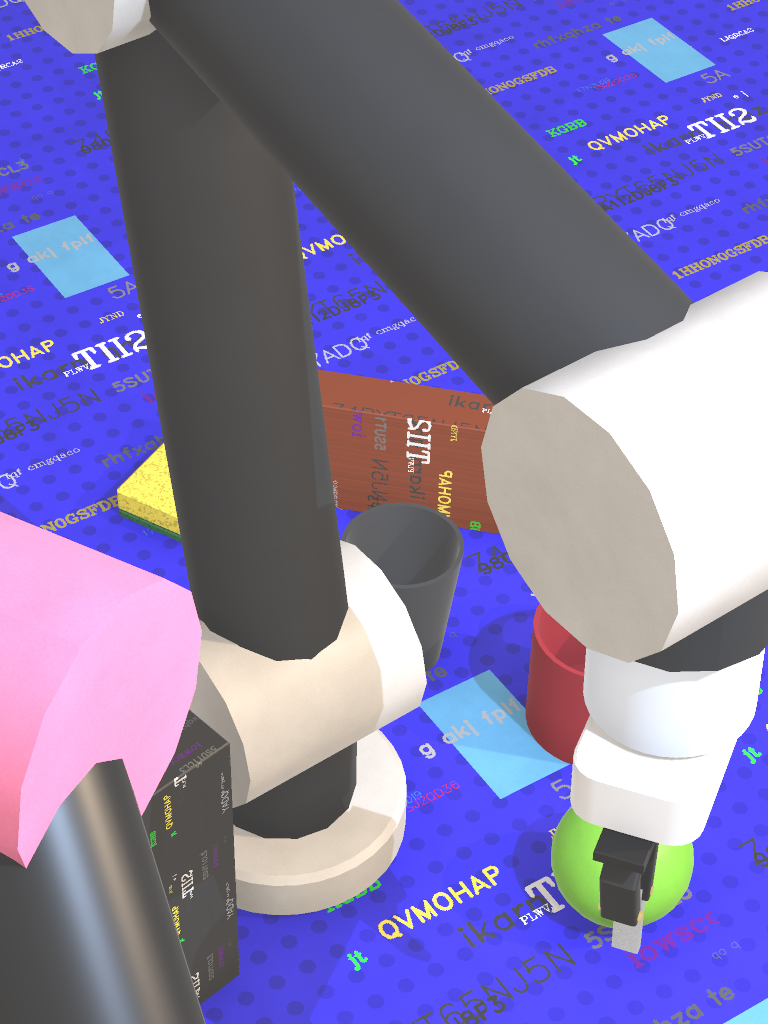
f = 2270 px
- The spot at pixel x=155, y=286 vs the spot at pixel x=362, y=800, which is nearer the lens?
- The spot at pixel x=155, y=286 is nearer.
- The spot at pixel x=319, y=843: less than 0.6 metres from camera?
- No
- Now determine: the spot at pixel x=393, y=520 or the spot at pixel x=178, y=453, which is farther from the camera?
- The spot at pixel x=393, y=520, I'd say.
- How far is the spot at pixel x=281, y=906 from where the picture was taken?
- It's about 1.29 metres away.
